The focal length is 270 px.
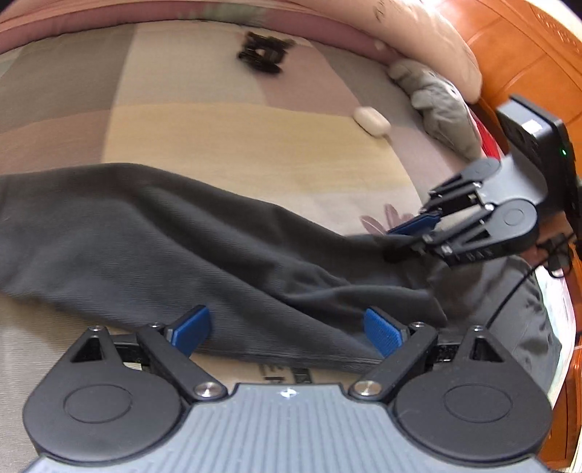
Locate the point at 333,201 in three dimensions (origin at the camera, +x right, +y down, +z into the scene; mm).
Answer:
(43, -43, 258)

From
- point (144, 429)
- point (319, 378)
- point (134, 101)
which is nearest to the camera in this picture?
point (144, 429)

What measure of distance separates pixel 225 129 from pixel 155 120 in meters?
0.071

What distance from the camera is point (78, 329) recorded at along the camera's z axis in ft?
0.397

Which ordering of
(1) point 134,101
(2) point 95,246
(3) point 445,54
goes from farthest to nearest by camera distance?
(3) point 445,54
(1) point 134,101
(2) point 95,246

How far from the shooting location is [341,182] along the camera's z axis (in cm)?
27.4

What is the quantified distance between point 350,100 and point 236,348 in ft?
1.264

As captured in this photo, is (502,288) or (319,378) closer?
(319,378)

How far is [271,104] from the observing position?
0.292 metres

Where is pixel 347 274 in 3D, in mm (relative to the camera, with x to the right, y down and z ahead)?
(47, 22, 209)

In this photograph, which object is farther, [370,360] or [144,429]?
[370,360]

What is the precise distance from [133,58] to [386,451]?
423mm

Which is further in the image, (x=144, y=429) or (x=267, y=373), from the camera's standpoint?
(x=267, y=373)

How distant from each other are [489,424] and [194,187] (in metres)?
0.200

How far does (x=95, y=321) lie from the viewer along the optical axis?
12.5cm

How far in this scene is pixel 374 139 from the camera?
13.30 inches

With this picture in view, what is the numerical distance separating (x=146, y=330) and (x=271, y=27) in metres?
0.559

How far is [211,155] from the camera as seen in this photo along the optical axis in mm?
227

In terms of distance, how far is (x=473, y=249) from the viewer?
0.172m

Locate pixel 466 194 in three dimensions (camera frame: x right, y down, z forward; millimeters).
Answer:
(171, -50, 216)

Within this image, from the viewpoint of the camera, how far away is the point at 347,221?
10.02 inches

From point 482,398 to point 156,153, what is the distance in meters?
0.257

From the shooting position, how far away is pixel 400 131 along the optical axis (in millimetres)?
384
